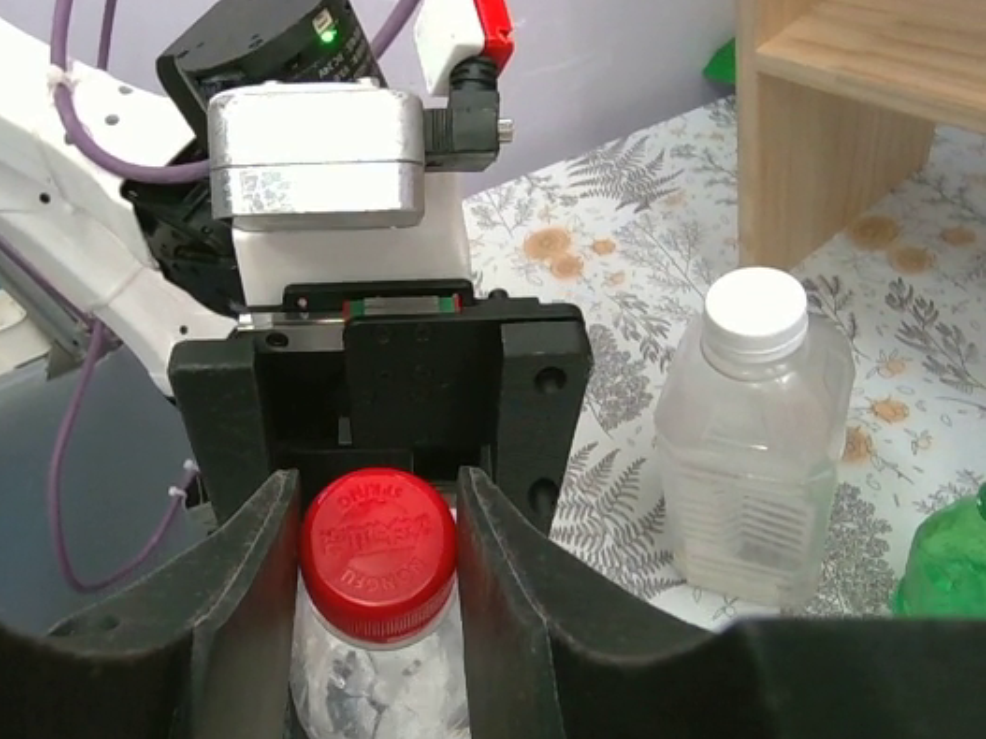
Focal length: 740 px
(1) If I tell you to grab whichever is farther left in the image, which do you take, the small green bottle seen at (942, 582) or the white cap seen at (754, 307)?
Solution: The white cap
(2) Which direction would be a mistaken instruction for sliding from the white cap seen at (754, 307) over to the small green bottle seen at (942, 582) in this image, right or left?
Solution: Left
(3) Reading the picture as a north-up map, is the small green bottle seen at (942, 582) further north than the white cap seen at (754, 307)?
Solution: No
